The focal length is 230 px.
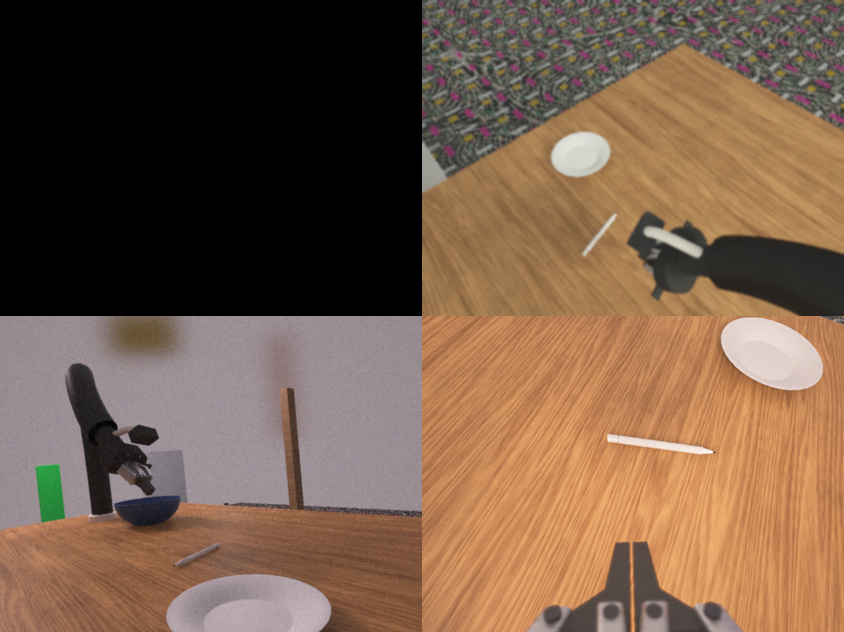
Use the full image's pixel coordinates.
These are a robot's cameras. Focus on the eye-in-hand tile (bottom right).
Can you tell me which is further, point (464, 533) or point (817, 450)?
point (817, 450)

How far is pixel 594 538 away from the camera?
0.640ft

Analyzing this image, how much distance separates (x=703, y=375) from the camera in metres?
0.306

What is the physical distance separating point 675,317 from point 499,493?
1.137 ft

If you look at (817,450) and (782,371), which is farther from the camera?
(782,371)

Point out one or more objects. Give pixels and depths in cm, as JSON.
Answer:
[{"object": "pen", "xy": [658, 444], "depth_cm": 23.9}, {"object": "plate", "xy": [771, 354], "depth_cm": 33.8}]

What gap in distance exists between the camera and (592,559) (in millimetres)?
187

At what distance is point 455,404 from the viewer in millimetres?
239

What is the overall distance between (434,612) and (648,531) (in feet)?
0.559

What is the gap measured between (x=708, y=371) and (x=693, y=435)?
0.110 metres

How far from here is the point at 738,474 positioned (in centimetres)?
24.4

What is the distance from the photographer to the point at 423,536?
17.9 cm

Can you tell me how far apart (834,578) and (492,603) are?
29.3 cm

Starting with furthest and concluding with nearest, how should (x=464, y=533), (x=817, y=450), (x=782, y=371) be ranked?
(x=782, y=371) > (x=817, y=450) > (x=464, y=533)

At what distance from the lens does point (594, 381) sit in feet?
0.910

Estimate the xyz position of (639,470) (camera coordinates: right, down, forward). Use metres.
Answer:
(0.007, -0.003, 0.231)

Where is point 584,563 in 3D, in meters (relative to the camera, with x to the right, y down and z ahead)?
(-0.040, 0.075, 0.185)

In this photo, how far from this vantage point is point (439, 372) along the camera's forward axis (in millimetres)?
254
